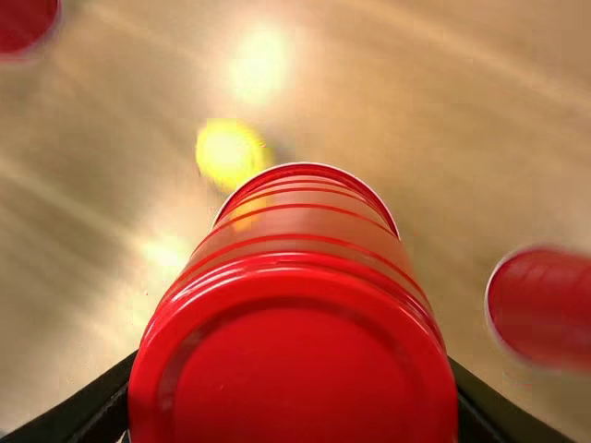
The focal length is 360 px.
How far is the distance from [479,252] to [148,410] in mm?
281

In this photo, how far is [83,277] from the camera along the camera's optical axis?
295mm

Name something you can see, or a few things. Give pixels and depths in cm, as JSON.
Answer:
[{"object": "lemon", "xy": [226, 150], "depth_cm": 24.9}]

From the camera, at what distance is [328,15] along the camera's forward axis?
0.31m

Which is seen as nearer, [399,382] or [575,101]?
[399,382]

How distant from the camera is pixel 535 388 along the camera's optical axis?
0.27 meters

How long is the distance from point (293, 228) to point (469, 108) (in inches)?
11.24

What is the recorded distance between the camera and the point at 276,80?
307mm

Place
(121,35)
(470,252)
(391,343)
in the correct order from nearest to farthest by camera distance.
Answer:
(391,343)
(470,252)
(121,35)

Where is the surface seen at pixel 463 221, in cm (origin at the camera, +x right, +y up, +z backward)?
(14.0, 0.1, -28.8)

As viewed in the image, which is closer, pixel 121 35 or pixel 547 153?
pixel 547 153

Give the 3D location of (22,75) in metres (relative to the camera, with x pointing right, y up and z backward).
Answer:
(-0.240, 0.133, -0.319)

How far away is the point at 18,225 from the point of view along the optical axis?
0.993ft

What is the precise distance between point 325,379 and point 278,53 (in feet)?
0.99

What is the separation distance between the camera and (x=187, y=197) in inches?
11.78

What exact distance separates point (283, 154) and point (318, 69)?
0.265 feet

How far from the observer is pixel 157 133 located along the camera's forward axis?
307mm

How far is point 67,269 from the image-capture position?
0.973 ft
